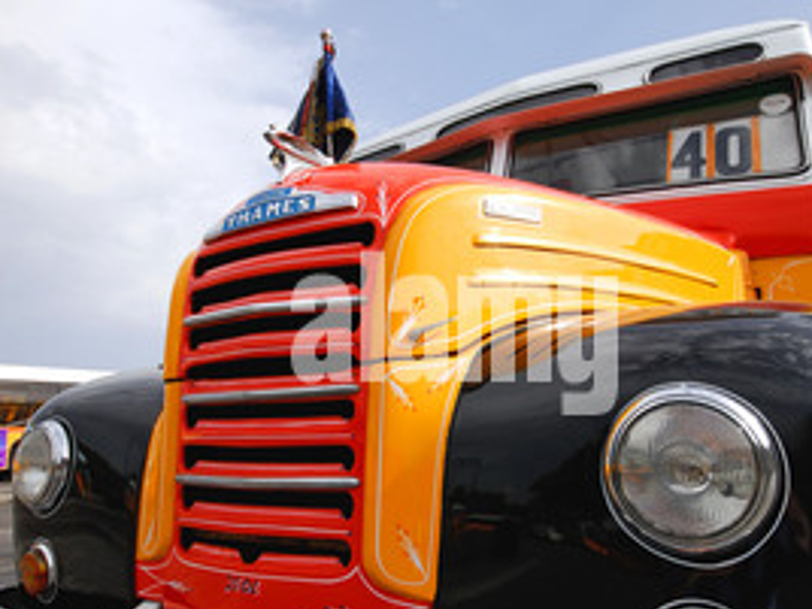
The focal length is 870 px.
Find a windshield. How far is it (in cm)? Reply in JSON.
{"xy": [668, 143], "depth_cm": 276.1}
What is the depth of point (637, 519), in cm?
126.6
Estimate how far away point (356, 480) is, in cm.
151.5
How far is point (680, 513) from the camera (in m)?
1.235
